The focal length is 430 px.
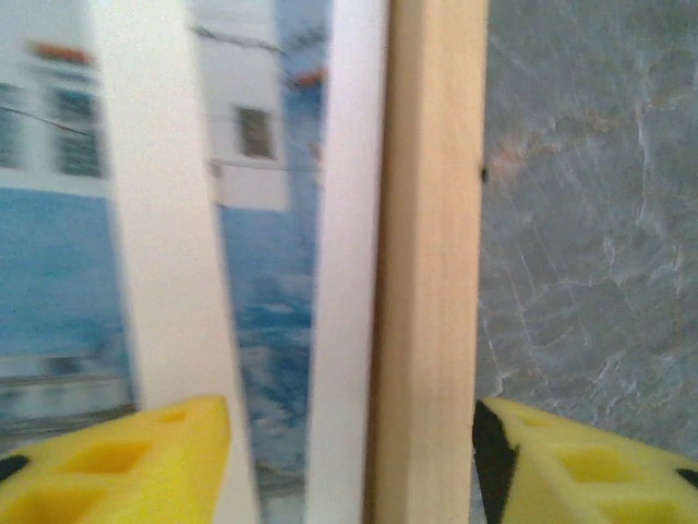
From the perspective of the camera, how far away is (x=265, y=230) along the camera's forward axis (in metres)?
0.119

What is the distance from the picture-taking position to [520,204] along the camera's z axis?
14.5cm

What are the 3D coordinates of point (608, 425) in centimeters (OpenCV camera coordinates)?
(9.7, 5.9, 15.5)

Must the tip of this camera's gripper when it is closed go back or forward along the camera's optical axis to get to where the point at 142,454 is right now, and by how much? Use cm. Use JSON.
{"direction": "back", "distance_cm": 2.4}

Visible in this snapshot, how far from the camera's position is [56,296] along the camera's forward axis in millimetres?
106

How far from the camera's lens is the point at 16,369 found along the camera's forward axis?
10.4 cm

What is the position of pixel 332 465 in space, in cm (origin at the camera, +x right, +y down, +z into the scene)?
(-0.3, 5.9, 12.4)

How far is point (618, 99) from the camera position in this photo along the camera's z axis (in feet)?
0.513

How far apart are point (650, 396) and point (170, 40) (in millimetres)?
201

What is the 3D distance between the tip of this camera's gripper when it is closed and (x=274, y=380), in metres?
0.034

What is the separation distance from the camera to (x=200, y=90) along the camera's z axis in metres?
0.115

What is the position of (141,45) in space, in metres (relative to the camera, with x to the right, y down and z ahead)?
(-0.053, -0.057, 0.111)

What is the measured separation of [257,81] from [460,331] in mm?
87

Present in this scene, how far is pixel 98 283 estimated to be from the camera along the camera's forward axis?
109 millimetres

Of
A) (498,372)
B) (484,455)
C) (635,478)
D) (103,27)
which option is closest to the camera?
(635,478)

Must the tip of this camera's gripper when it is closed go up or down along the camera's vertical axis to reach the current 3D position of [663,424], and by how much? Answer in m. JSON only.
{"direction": "down", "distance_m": 0.027}

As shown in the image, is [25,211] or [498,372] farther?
[498,372]

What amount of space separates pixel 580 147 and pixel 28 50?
0.554 feet

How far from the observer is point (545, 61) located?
0.484 feet

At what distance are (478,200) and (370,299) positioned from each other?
41 mm

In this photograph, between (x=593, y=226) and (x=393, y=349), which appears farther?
(x=593, y=226)

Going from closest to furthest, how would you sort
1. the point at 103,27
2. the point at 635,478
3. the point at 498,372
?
the point at 635,478
the point at 103,27
the point at 498,372

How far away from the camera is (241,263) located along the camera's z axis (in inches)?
4.64

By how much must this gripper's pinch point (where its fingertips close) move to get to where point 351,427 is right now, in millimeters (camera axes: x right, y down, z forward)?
(1, 14, 32)

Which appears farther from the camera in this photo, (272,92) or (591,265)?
(591,265)

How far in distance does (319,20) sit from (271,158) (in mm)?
43

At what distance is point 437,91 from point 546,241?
2.77 inches
